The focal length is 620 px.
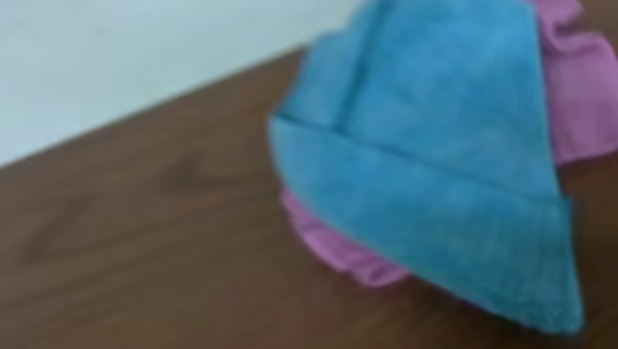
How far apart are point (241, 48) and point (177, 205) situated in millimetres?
134

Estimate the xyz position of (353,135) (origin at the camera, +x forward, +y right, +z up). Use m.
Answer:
(0.319, 0.024, 0.020)

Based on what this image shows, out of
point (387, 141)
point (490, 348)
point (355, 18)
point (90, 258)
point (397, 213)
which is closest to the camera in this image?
point (490, 348)

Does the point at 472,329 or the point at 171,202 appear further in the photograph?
the point at 171,202

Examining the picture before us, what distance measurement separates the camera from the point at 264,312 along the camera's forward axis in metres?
0.316

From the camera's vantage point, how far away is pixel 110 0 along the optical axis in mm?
427

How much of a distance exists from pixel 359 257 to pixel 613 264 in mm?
121

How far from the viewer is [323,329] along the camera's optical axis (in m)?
0.298

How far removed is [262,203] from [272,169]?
2.6 centimetres

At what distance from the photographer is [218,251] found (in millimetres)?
353

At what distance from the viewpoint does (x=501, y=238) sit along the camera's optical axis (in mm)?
270

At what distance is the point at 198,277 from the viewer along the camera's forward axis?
345mm

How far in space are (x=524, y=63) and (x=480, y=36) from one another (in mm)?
27

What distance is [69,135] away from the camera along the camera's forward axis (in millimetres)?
479

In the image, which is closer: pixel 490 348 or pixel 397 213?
pixel 490 348

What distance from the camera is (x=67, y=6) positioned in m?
0.425

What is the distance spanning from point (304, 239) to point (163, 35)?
19.4cm

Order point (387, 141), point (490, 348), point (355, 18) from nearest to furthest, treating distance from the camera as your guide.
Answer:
point (490, 348) < point (387, 141) < point (355, 18)

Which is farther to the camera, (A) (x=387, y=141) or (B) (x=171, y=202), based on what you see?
(B) (x=171, y=202)

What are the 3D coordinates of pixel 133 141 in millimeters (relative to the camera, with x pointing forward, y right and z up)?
(442, -115, 22)

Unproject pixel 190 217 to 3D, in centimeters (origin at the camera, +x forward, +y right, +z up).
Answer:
(37.6, -6.7, -2.5)

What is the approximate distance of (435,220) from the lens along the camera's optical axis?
282 millimetres

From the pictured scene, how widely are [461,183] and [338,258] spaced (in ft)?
0.234
